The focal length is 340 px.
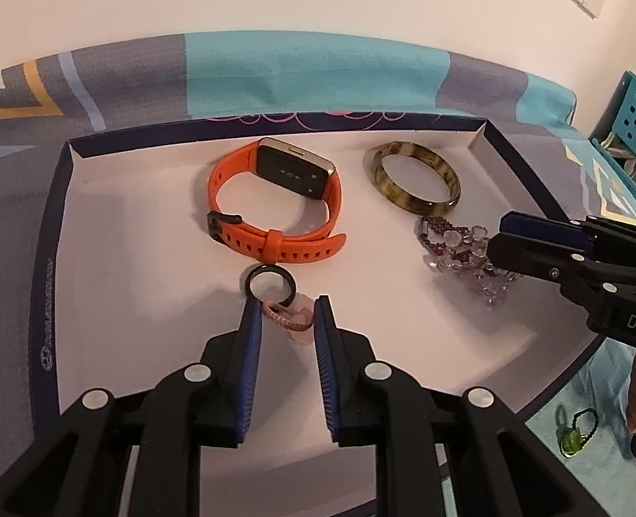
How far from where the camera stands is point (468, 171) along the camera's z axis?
23.7 centimetres

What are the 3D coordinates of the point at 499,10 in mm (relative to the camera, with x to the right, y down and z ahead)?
(214, -265, 262)

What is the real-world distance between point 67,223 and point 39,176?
0.061 metres

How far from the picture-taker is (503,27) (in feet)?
0.931

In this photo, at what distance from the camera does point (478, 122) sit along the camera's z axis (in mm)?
235

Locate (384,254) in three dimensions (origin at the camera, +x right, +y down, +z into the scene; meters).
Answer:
(0.034, -0.002, 0.174)

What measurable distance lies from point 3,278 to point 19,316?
0.025 metres

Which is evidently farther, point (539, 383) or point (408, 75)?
point (408, 75)

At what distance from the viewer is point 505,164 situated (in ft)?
0.759

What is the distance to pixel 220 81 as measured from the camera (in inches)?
8.50

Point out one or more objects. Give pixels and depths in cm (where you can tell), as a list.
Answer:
- black ring (265,285)
- orange smartwatch (277,203): 17.6 cm
- mottled brown bangle (415,177)
- shallow white tray (106,252): 13.7 cm
- purple crystal bead bracelet (459,252)

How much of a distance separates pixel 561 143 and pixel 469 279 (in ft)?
1.037

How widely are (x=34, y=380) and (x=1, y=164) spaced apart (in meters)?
0.165

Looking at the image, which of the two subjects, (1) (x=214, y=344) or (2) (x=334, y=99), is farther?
(2) (x=334, y=99)

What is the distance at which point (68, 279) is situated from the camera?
0.120 meters

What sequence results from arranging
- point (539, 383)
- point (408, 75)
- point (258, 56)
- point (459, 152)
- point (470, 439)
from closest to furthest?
point (470, 439)
point (539, 383)
point (258, 56)
point (459, 152)
point (408, 75)

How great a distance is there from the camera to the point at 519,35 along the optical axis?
30.0 cm

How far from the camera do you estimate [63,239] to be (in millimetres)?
121
